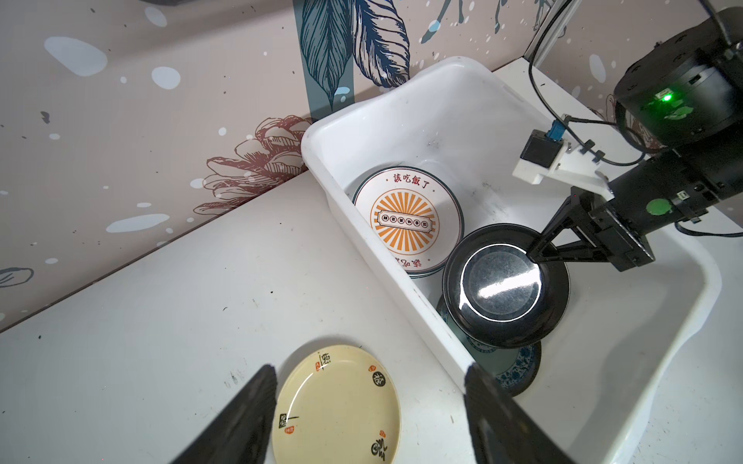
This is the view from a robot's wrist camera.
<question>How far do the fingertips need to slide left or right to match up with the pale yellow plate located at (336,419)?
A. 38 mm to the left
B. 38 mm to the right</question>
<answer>A.</answer>
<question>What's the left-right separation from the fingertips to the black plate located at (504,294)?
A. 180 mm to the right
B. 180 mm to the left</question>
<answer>A.</answer>
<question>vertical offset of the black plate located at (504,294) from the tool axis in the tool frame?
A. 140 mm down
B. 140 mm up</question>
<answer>A.</answer>
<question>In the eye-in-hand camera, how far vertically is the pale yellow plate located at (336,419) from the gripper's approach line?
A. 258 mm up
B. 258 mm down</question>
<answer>B.</answer>
